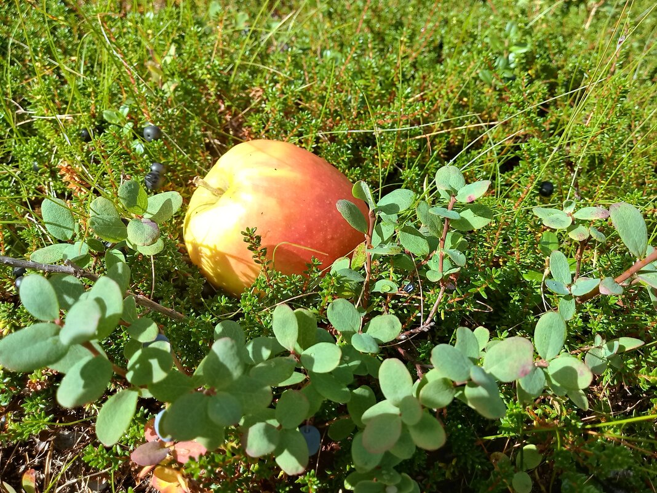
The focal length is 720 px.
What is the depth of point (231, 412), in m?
0.215
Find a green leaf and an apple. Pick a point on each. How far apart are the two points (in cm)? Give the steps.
Green leaf: at (107, 304), depth ≈ 21.8 cm
Apple: at (269, 208), depth ≈ 32.0 cm
Difference across the image ≈ 5.3 cm
Depth difference = 32.0 - 21.8 = 10.2 cm
Straight-line distance = √(difference across the image² + depth difference²) = √(5.3² + 10.2²) = 11.5 cm
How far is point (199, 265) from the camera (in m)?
0.338
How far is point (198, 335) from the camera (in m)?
0.285
